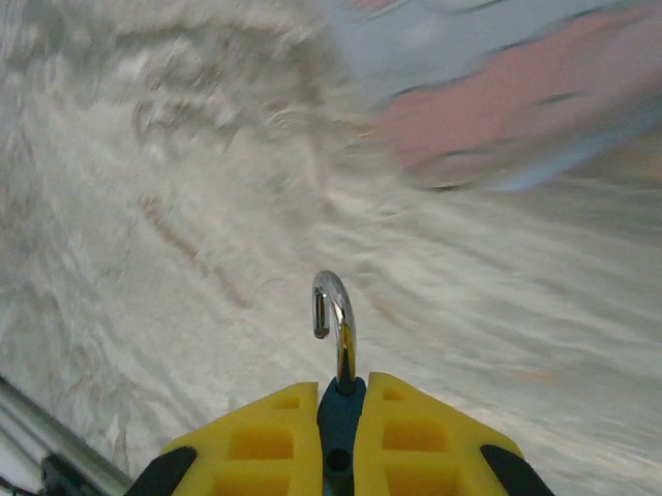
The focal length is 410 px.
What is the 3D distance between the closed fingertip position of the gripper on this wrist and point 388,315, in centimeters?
8.6

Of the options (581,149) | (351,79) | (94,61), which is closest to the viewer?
(581,149)

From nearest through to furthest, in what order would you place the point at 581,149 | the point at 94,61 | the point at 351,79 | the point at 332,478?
1. the point at 332,478
2. the point at 581,149
3. the point at 351,79
4. the point at 94,61

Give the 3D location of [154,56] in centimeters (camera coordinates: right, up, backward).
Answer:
(-11.4, 12.4, -25.8)

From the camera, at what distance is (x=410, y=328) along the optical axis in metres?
0.171

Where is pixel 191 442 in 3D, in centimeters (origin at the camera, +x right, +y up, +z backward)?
(-2.3, -3.2, -6.6)

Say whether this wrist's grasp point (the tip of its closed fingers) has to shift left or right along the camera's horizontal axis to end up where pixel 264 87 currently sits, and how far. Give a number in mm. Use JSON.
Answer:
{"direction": "left", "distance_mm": 36}

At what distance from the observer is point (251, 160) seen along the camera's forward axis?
216mm

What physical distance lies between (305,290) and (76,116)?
263mm

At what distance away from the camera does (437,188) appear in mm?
159

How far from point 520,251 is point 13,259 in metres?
0.490

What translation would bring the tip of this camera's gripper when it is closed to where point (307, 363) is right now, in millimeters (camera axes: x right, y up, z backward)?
(-13, -23, -110)

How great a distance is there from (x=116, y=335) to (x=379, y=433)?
0.990 ft

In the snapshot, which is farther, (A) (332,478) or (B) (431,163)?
(B) (431,163)

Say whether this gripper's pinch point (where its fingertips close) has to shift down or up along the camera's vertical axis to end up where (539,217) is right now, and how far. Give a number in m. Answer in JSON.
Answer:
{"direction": "up", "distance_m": 0.046}

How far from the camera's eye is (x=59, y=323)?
370mm

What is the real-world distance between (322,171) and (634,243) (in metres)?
0.124

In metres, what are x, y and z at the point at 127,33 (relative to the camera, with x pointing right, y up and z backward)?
(-0.140, 0.147, -0.273)

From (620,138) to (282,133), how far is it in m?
0.140

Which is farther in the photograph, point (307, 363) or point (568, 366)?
point (307, 363)

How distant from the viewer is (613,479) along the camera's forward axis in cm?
13.2

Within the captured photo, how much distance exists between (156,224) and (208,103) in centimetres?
9.0

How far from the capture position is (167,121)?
255 mm

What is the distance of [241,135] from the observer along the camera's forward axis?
21.8 centimetres

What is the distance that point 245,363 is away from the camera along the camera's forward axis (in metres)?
0.230

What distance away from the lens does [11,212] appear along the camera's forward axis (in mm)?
416
